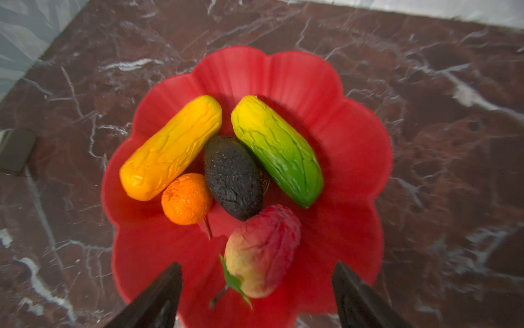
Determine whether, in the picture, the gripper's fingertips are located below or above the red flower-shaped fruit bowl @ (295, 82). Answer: In the picture, the gripper's fingertips are below the red flower-shaped fruit bowl @ (295, 82).
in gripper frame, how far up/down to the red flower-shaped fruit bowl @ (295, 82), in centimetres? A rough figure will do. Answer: For the arm to point straight at the red flower-shaped fruit bowl @ (295, 82), its up/down shift in the tool frame is 7 centimetres up.
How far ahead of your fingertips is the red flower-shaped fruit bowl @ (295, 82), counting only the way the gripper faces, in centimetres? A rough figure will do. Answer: To be level with the red flower-shaped fruit bowl @ (295, 82), the gripper must still advance 15 centimetres.
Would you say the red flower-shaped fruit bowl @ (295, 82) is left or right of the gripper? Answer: The lateral correction needed for the red flower-shaped fruit bowl @ (295, 82) is to the right.
